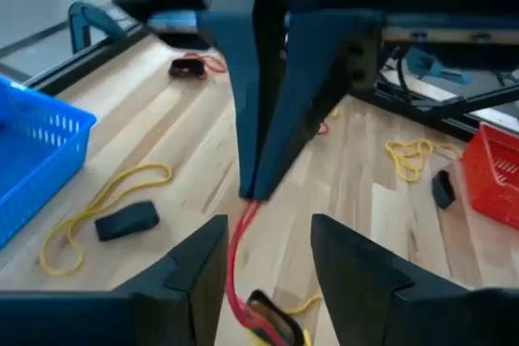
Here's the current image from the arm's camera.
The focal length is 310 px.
sideways alignment to the blue basket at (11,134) = 0.25 m left
fingertip advance needed to reach the blue basket = 0.21 m
